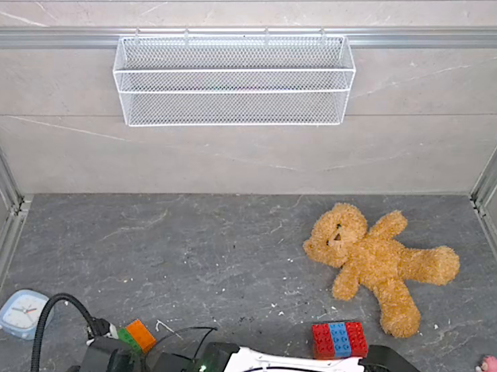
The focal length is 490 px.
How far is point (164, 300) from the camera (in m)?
1.044
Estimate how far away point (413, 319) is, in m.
0.943
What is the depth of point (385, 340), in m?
0.967
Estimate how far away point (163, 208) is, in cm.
121.2
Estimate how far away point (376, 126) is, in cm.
112.1
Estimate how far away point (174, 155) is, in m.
1.164
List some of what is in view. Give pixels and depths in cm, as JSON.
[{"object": "pink small toy", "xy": [489, 366], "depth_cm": 91.7}, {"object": "white wire mesh basket", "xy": [300, 86], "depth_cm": 90.0}]
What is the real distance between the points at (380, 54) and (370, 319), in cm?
53.9
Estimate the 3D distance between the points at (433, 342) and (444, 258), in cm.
18.2
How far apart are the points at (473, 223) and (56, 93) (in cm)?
100.9
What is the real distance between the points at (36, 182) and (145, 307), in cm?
46.7
